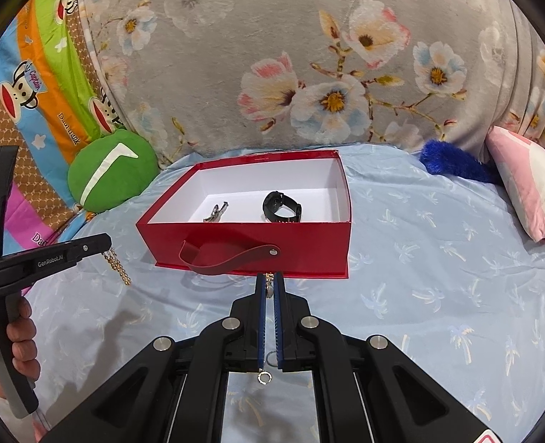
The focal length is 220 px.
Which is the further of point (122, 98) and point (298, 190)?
point (122, 98)

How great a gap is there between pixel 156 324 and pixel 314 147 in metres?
0.596

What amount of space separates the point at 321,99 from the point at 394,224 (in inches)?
14.66

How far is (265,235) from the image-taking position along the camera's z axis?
0.269 m

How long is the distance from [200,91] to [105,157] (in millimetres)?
414

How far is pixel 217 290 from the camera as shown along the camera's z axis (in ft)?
0.982

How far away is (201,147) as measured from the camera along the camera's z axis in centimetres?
67.8

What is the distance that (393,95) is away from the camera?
1.455 ft

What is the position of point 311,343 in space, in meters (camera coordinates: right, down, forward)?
(0.014, 0.042, 0.068)

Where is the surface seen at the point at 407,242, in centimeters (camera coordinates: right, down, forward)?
(22.2, 3.3, 31.5)

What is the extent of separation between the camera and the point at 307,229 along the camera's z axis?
0.822 feet

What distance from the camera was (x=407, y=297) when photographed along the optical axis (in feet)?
0.779

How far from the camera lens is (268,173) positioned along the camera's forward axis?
0.482 m

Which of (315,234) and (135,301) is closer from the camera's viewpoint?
(315,234)

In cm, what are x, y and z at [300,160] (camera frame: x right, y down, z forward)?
(5.9, -12.8, 45.2)

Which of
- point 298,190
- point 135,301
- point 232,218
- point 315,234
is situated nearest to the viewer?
point 315,234

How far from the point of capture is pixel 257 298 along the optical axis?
95 mm

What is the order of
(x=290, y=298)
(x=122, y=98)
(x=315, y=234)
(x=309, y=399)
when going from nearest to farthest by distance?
(x=290, y=298), (x=309, y=399), (x=315, y=234), (x=122, y=98)

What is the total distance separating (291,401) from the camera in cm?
16.6

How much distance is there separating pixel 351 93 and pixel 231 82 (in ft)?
1.044

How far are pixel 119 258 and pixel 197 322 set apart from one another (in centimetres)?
27.1

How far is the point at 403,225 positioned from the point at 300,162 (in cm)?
24.4

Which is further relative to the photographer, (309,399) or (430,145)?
(430,145)
